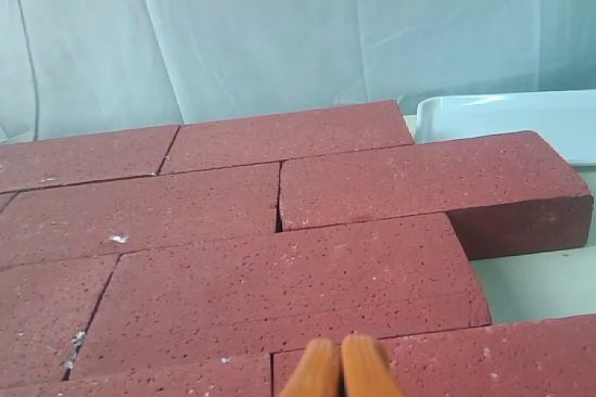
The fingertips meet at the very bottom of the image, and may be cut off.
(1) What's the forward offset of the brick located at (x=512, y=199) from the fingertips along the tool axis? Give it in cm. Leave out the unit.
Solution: 28.0
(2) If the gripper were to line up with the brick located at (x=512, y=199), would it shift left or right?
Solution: right
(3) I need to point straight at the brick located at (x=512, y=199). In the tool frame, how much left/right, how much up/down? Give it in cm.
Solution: right 12.8, down 4.2
